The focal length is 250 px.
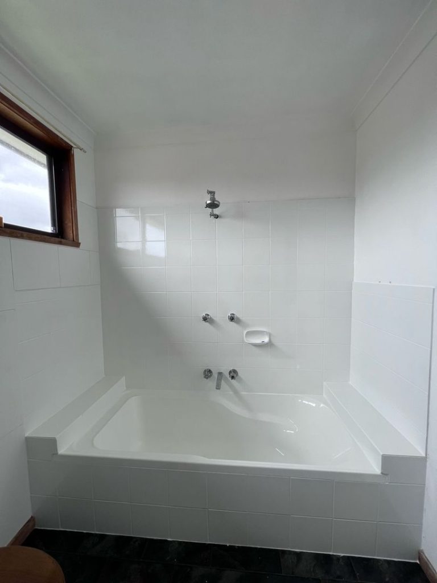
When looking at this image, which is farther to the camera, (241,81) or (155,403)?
(155,403)

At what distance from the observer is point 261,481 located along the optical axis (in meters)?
1.18

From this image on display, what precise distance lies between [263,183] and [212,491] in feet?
6.17

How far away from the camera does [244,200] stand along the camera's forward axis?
180cm

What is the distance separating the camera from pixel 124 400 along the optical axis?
1.84 metres

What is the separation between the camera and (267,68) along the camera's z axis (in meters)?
1.25

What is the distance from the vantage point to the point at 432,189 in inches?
41.4

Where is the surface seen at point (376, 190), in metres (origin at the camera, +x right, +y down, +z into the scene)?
(0.94, -0.60, 1.47)

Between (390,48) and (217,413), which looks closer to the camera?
(390,48)

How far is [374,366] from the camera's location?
149 centimetres

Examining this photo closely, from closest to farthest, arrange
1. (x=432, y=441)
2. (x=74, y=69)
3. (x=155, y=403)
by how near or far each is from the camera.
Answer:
1. (x=432, y=441)
2. (x=74, y=69)
3. (x=155, y=403)

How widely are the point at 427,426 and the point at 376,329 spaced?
0.52m

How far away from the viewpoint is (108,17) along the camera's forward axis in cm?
100

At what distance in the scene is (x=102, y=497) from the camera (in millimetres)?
1271

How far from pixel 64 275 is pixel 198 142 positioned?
1320 millimetres

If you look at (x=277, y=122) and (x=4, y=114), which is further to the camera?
(x=277, y=122)

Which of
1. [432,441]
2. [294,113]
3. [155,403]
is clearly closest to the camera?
[432,441]

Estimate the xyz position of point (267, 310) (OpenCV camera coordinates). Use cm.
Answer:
(37, 14, 184)

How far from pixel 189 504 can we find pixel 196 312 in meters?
1.12

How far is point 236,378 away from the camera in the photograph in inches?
75.1

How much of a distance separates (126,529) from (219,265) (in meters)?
1.61

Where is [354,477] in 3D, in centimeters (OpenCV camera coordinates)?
(62, 85, 113)

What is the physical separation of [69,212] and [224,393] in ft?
5.62
